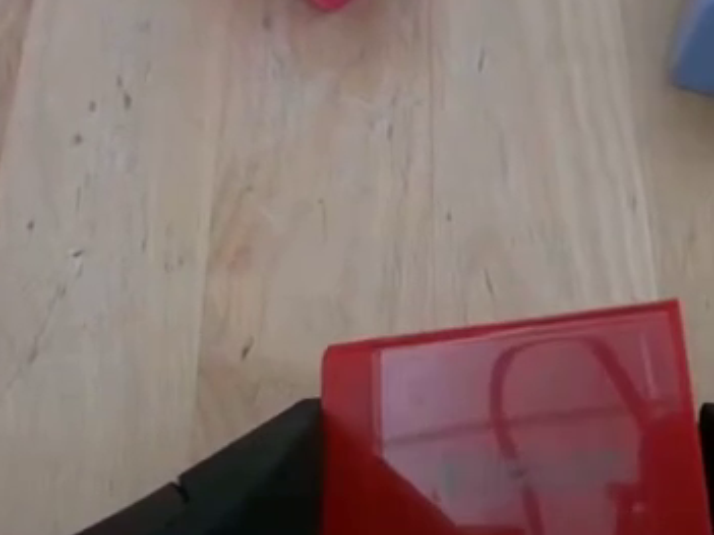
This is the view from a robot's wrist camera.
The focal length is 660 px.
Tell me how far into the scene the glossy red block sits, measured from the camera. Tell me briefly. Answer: Close to 87 mm.
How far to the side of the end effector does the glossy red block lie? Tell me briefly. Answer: Roughly 2 mm to the left.
